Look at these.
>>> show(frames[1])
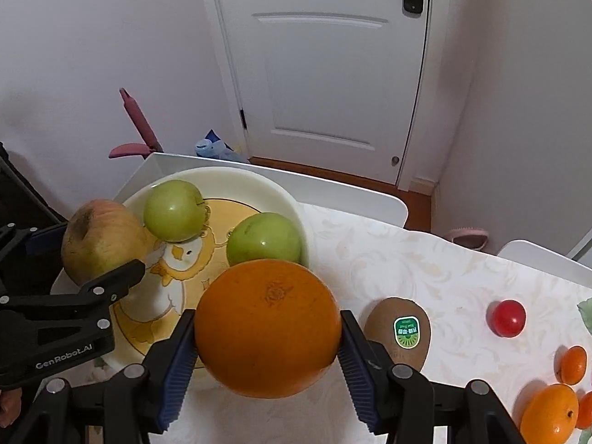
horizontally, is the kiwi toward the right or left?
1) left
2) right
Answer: 2
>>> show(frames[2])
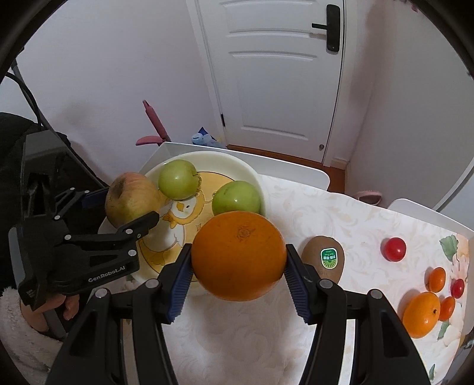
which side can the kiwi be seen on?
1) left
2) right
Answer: 2
